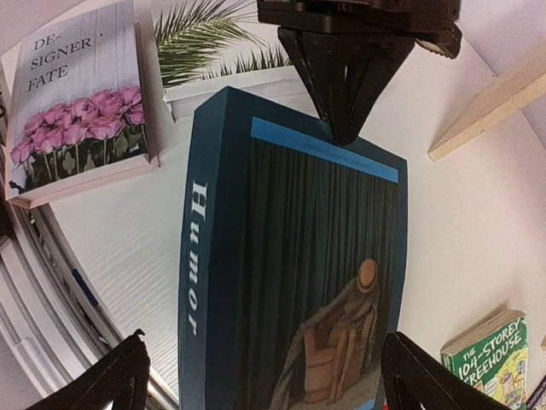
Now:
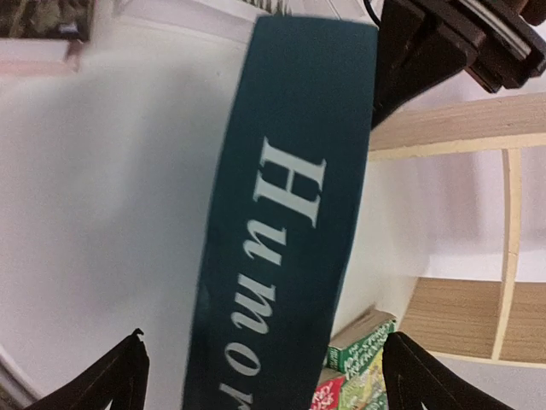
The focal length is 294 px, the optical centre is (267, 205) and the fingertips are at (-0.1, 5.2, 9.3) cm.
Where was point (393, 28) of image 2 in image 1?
[293, 54]
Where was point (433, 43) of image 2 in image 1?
[308, 50]
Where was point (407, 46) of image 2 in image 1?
[303, 63]
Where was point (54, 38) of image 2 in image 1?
[128, 157]
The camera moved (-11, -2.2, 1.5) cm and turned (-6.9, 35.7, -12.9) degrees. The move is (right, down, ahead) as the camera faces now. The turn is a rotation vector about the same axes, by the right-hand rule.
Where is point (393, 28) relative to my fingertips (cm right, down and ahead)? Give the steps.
Match in image 1: (293, 54)
Lens distortion: too large to triangulate
Estimated depth: about 10.4 cm
Right of the camera: about 5.5 cm
Down from the camera: about -7.7 cm
From the fingertips = (right, down, depth) - fingertips = (5.5, -7.7, 10.4) - (-0.1, 5.2, 9.3) = (5.6, -12.9, 1.1) cm
Between the fingers? no
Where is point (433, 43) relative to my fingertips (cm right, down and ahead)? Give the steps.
Match in image 1: (308, 50)
Lens distortion: too large to triangulate
Estimated depth: about 9.6 cm
Right of the camera: about 6.9 cm
Down from the camera: about -6.7 cm
From the fingertips = (right, down, depth) - fingertips = (6.9, -6.7, 9.6) - (-0.1, 5.2, 9.3) = (7.0, -11.9, 0.3) cm
Between the fingers? no
